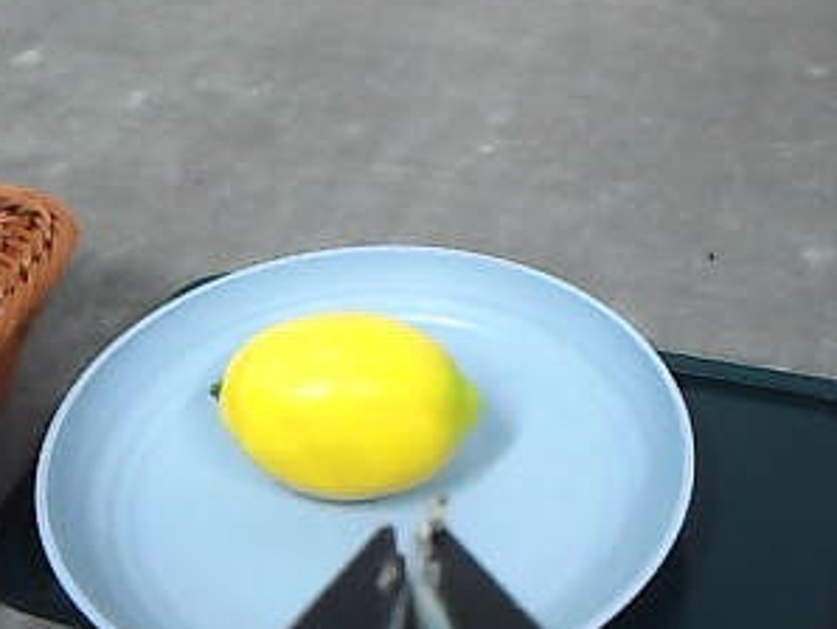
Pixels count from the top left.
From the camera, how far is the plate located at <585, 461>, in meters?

0.397 meters

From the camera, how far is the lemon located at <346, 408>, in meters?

0.362 meters

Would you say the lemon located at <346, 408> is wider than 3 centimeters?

yep

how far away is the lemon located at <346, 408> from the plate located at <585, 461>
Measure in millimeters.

84 millimeters

